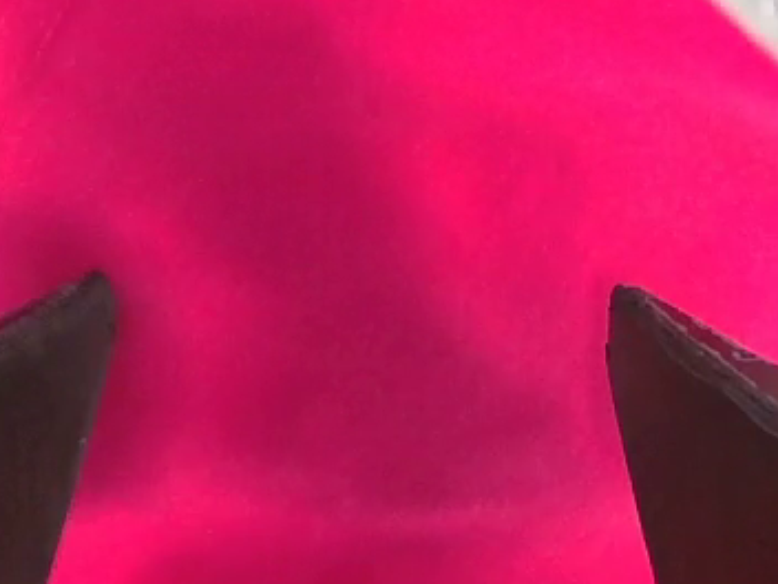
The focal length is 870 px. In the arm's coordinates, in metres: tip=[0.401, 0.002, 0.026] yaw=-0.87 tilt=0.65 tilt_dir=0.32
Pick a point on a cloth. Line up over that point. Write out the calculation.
Cloth: pixel (239, 9)
Going straight down, the gripper lands at: (351, 293)
Offset right in the picture ≈ -0.017 m
Offset up in the picture ≈ 0.048 m
Picture right, in the arm's axes = (cos(yaw), sin(yaw)) = (cos(-0.87), sin(-0.87)) = (0.645, -0.764)
Picture up, in the arm's axes = (-sin(yaw), cos(yaw)) = (0.764, 0.645)
Move = offset right · picture right + offset up · picture up = -0.017 · (0.645, -0.764) + 0.048 · (0.764, 0.645) = (0.026, 0.044) m
New position = tip + move = (0.401, 0.002) + (0.026, 0.044) = (0.427, 0.046) m
Length of the move = √(0.026² + 0.044²) = 0.051 m
Lined up before the move (within 0.02 m)? 0.051 ≥ 0.02, so no
